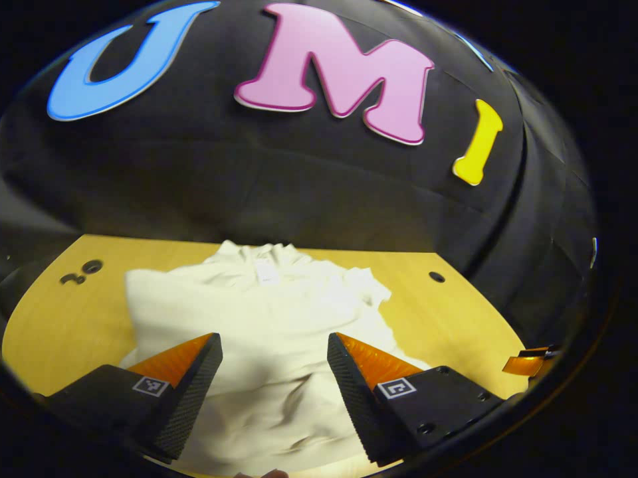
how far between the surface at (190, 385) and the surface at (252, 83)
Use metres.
Approx. 0.360m.

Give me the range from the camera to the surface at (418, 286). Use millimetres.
Approx. 464mm.

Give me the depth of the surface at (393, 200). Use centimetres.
Approx. 44.9cm.

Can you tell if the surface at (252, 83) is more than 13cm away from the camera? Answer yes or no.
Yes.

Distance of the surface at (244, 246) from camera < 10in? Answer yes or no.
No.

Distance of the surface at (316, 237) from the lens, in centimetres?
Approx. 47.9cm.

